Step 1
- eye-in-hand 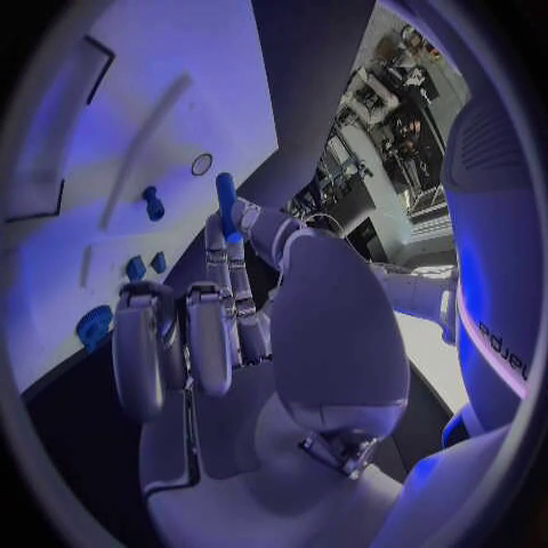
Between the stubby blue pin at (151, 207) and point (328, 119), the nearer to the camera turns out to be the stubby blue pin at (151, 207).
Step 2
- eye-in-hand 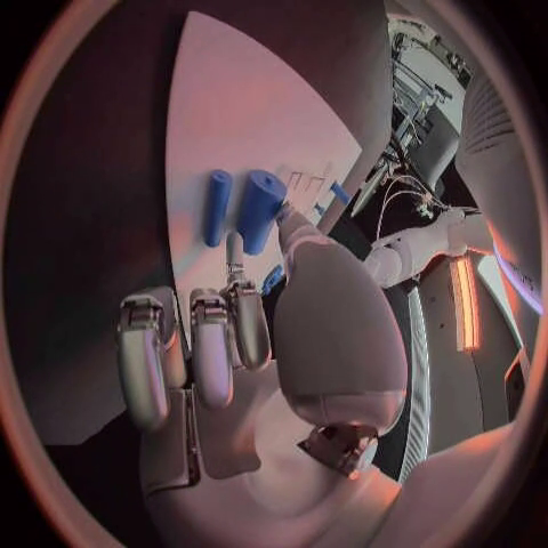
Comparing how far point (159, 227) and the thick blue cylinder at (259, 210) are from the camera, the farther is the thick blue cylinder at (259, 210).
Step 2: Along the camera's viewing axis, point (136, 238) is 79 millimeters out.
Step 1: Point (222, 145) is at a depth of 122 millimeters.
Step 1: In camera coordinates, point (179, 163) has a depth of 99 millimeters.
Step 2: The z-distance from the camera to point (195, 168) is 81 millimeters.
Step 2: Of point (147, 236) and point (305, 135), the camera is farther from point (305, 135).
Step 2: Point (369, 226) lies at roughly 2218 millimeters from the camera.
